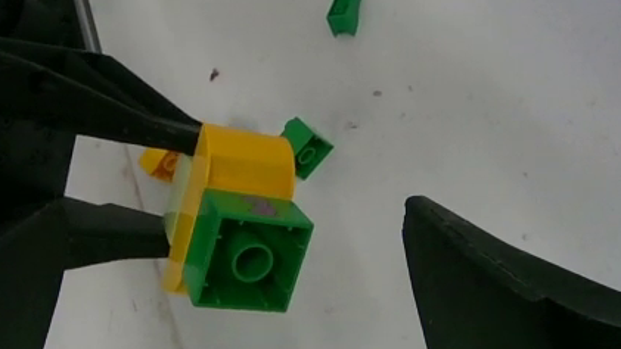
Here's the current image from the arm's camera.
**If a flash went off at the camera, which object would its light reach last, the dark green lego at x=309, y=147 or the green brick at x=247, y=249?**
The dark green lego.

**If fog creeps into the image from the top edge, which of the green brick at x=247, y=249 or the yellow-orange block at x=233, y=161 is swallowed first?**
The yellow-orange block.

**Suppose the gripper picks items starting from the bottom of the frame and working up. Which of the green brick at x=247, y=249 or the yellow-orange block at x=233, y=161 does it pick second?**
The yellow-orange block.

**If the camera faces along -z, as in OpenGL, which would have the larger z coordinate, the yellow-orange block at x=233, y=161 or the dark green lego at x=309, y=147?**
The yellow-orange block.

